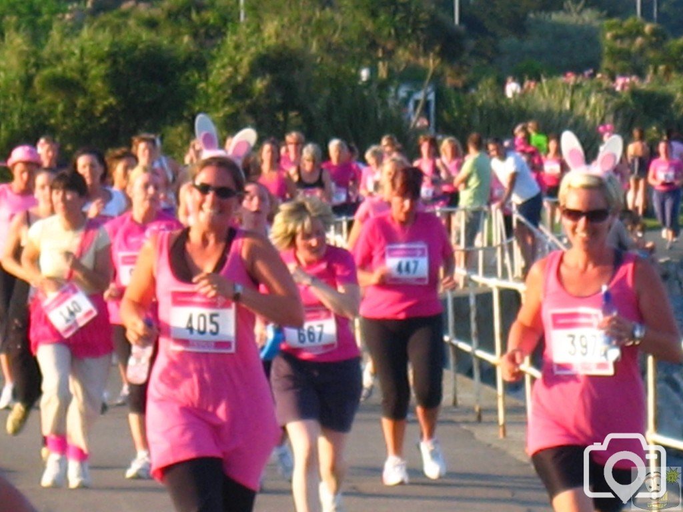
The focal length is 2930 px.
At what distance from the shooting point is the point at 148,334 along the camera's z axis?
9812 millimetres

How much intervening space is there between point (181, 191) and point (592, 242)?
1.63m

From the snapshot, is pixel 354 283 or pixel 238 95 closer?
pixel 354 283

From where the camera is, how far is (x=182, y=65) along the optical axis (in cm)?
4706

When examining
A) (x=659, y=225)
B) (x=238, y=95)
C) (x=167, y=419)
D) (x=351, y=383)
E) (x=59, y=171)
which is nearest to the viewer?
(x=167, y=419)

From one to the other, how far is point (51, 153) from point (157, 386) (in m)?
13.3

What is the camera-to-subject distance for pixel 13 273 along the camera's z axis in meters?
16.0

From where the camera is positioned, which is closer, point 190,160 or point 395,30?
point 190,160

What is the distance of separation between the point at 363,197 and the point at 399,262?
17806 mm

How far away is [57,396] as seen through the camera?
14.9m

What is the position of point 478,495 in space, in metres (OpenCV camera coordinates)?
(0.71, 1.24, 15.14)

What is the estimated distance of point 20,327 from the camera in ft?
52.7

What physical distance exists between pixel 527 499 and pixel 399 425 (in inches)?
36.2

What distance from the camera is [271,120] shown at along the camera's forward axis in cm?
4700

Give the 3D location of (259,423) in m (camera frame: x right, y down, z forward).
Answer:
(-0.27, 0.56, 9.72)

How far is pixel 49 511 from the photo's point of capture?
13717mm

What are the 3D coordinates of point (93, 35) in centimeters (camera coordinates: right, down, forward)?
(-397, -354, 4683)

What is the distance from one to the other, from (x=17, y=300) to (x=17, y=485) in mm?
2293

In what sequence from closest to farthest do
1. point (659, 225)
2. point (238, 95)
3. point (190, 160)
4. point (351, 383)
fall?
point (351, 383), point (190, 160), point (238, 95), point (659, 225)

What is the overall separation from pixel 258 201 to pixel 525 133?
104 ft

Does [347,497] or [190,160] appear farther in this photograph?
[190,160]

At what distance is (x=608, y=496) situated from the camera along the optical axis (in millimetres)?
9890

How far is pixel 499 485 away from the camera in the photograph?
1556 cm
